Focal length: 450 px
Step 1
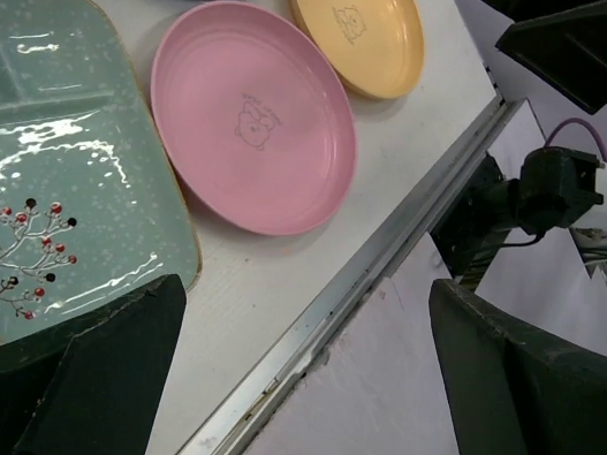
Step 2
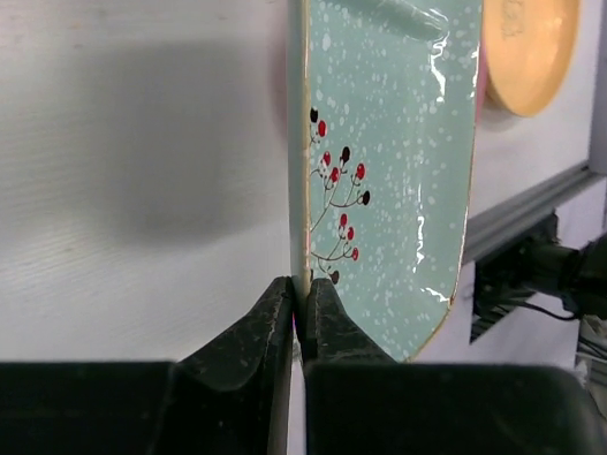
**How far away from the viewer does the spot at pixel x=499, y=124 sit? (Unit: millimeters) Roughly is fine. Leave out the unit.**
487

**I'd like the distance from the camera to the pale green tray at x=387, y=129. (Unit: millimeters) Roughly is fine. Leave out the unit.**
196

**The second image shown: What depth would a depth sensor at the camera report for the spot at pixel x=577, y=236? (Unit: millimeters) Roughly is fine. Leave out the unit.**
680

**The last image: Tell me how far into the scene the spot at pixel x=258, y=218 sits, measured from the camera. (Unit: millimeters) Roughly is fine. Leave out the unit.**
308

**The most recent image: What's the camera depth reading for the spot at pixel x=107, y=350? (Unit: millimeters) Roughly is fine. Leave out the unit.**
258

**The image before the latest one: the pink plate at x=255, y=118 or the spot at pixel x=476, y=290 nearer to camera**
pink plate at x=255, y=118

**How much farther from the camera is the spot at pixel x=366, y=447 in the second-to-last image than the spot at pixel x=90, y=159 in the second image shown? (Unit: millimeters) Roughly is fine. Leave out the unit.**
180

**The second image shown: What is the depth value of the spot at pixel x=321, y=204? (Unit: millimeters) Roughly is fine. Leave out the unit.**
176

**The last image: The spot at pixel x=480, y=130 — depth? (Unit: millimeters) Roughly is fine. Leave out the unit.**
466

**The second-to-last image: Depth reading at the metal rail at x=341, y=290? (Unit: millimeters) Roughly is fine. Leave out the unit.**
434

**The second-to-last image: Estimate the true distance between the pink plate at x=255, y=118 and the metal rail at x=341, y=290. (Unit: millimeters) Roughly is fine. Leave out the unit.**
179

